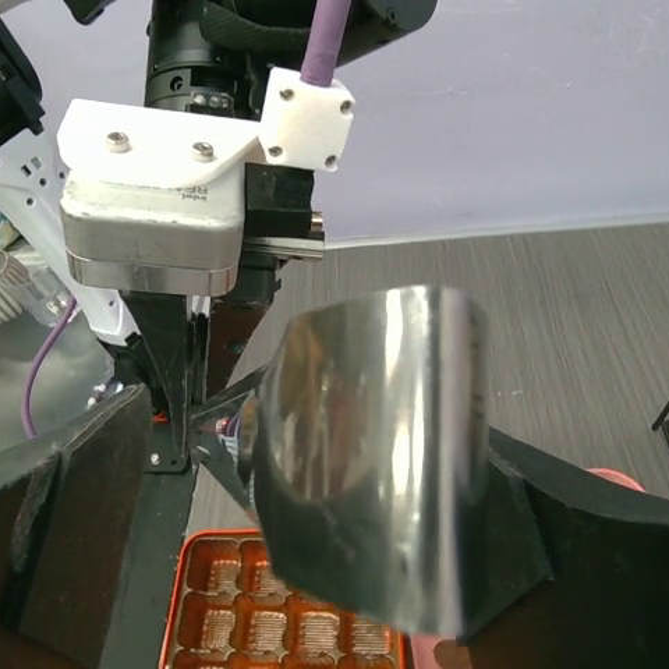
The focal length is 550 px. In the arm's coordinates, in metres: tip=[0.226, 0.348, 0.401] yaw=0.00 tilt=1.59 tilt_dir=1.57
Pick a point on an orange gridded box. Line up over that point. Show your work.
Orange gridded box: at (234, 619)
Going straight down, the gripper lands at: (359, 664)
Error right in the picture ≈ -0.105 m
Error up in the picture ≈ 0.035 m
Picture right, in the arm's axes = (cos(yaw), sin(yaw)) = (cos(0.00), sin(0.00)) = (1.000, 0.000)
Picture up, in the arm's axes = (-sin(yaw), cos(yaw)) = (0.000, 1.000)
Move = error right · picture right + error up · picture up = -0.105 · (1.000, 0.000) + 0.035 · (0.000, 1.000) = (-0.105, 0.035) m
New position = tip + move = (0.226, 0.348) + (-0.105, 0.035) = (0.121, 0.383) m
Distance to move = √((-0.105)² + 0.035²) = 0.111 m
Lined up before moving (within 0.02 m)? 0.111 ≥ 0.02, so no
